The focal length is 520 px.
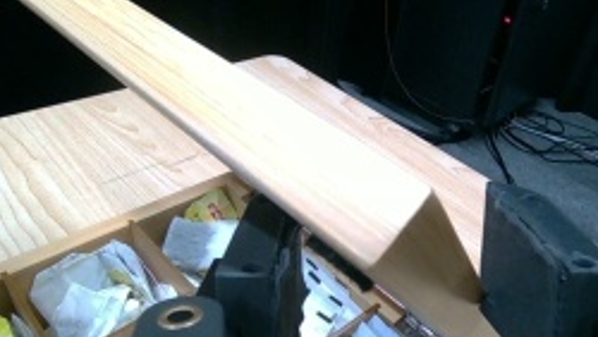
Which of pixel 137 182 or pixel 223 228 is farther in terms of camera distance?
pixel 137 182

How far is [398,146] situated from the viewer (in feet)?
1.81

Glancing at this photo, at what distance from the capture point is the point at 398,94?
72.30 inches

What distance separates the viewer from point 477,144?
1.85 m

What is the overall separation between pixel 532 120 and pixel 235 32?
1289 millimetres

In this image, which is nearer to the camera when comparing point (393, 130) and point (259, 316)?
point (259, 316)

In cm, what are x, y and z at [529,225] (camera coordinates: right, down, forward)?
(3.6, 0.9, 7.9)

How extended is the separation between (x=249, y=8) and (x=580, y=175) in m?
1.25

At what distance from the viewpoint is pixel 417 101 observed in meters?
1.81

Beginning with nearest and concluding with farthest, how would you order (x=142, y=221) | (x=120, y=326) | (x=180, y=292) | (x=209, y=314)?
1. (x=209, y=314)
2. (x=120, y=326)
3. (x=180, y=292)
4. (x=142, y=221)

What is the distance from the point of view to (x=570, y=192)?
5.457ft

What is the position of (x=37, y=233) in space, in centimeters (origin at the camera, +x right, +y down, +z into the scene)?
(-19.7, 5.0, 41.3)

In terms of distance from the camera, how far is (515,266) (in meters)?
0.08

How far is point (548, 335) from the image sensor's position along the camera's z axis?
0.07 metres

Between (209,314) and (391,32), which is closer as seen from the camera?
(209,314)

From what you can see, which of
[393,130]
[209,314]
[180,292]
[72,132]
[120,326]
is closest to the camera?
[209,314]

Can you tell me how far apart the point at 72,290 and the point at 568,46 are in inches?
82.51

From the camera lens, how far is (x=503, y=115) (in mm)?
1868

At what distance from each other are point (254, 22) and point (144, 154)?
970mm

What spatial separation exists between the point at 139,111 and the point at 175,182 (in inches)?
5.39

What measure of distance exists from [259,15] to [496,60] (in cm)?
78.8

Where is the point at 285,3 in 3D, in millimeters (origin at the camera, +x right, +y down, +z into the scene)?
(-32, -450, 1447)

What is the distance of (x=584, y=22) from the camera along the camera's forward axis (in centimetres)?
189.6
